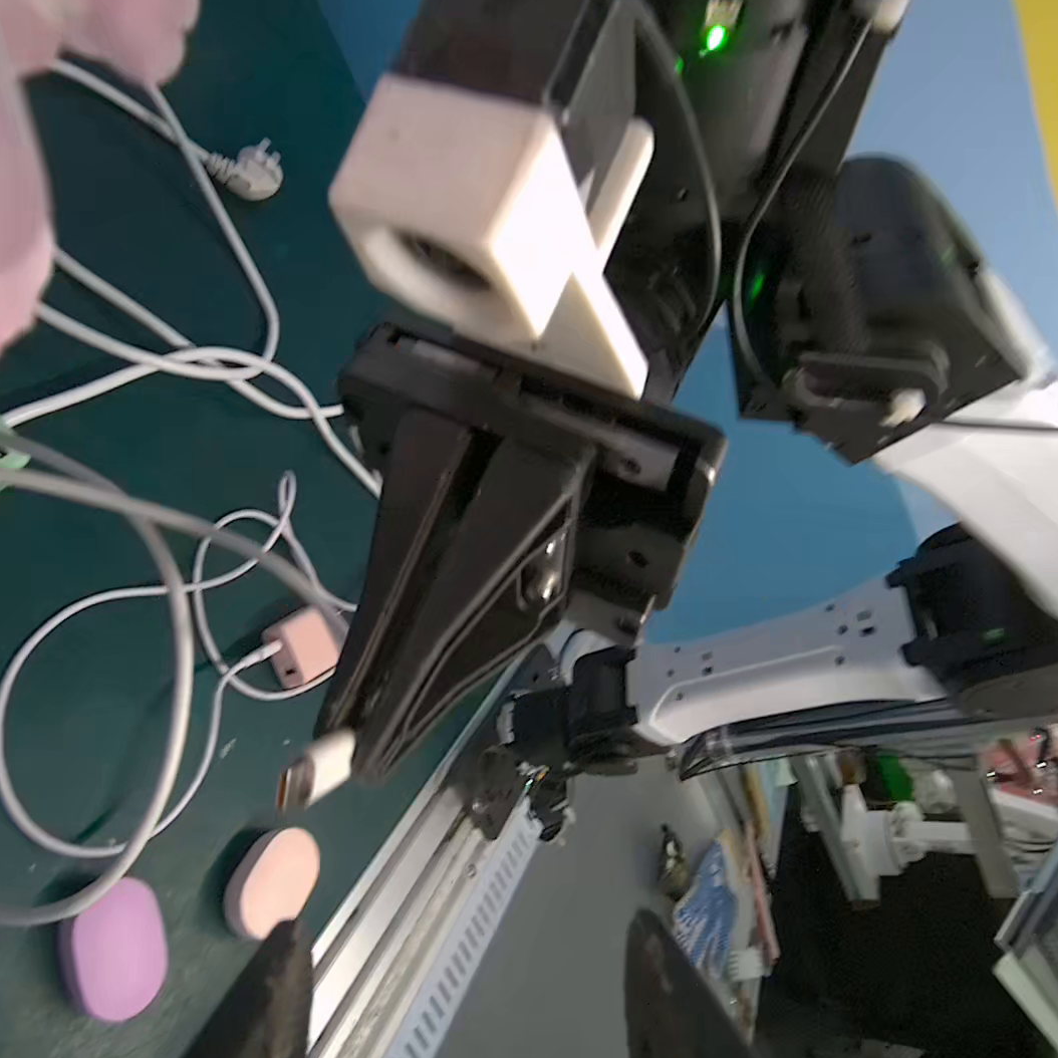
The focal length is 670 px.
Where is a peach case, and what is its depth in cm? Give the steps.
Location: (272, 880)
Opposite edges: (239, 863), (306, 904)
Size in the image = sqrt((306 - 239)^2 + (904 - 863)^2) = 79 px
True size: about 4.8 cm
Depth = focal length * true size / size in the image = 670 * 4.8 / 79 = 40.7 cm
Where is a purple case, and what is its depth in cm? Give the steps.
Location: (111, 951)
Opposite edges: (86, 909), (152, 1002)
Size in the image = sqrt((152 - 86)^2 + (1002 - 909)^2) = 114 px
True size: about 5.6 cm
Depth = focal length * true size / size in the image = 670 * 5.6 / 114 = 32.9 cm
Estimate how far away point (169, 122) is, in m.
0.48
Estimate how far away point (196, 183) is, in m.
0.49
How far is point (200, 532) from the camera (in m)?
0.41
